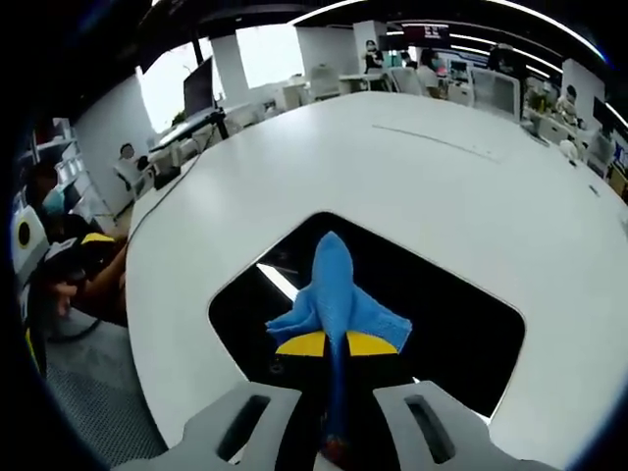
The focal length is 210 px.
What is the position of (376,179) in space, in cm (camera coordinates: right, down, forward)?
(6.6, -8.0, 25.7)

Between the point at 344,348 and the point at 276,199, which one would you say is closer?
the point at 344,348

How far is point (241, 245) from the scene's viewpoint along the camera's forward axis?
21.1cm

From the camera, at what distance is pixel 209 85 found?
527 mm

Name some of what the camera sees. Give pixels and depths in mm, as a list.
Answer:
- blue cloth [336, 294]: 118 mm

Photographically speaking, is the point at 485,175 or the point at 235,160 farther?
the point at 235,160

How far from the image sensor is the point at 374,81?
2.880 m

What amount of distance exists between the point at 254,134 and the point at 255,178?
32.4cm

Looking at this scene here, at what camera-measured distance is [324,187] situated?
260mm

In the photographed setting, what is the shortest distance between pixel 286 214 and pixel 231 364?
16.7 cm

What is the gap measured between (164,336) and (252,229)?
0.156 metres

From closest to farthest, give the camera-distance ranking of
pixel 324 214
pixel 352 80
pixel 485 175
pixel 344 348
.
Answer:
pixel 344 348 < pixel 324 214 < pixel 485 175 < pixel 352 80

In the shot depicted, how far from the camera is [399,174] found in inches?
10.22

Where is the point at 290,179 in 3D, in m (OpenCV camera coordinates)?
(-0.050, -0.089, 0.291)

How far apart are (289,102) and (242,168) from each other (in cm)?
416.9

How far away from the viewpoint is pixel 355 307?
0.388ft

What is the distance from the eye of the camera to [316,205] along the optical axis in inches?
9.31

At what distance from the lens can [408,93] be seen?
1508mm
